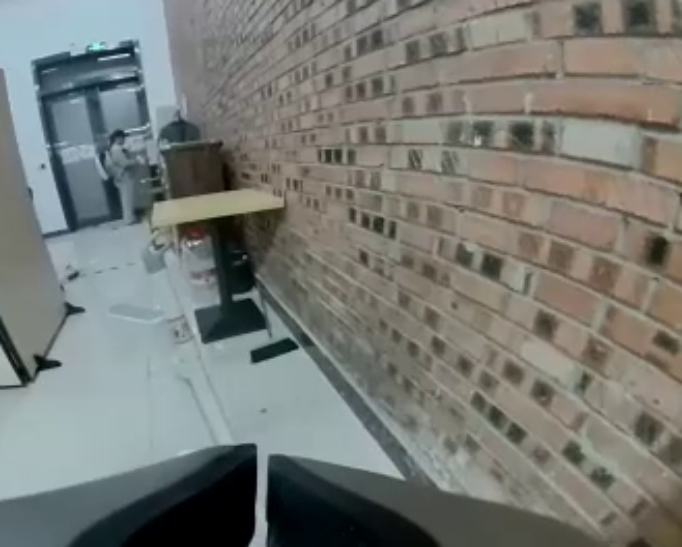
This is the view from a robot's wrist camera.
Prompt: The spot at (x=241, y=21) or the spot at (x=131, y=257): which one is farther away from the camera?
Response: the spot at (x=131, y=257)

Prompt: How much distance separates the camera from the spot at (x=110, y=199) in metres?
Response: ~4.12 metres

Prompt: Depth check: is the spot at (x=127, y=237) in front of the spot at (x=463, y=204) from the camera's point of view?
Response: nope

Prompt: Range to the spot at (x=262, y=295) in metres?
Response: ~2.06 metres

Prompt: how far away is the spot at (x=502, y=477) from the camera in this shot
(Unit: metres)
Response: ~0.62 metres

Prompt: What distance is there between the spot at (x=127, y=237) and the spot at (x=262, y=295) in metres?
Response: ~2.91 metres

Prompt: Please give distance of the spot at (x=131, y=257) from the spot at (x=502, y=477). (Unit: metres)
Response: ~3.47 metres

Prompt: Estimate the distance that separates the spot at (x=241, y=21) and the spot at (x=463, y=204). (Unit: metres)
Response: ~1.58 metres

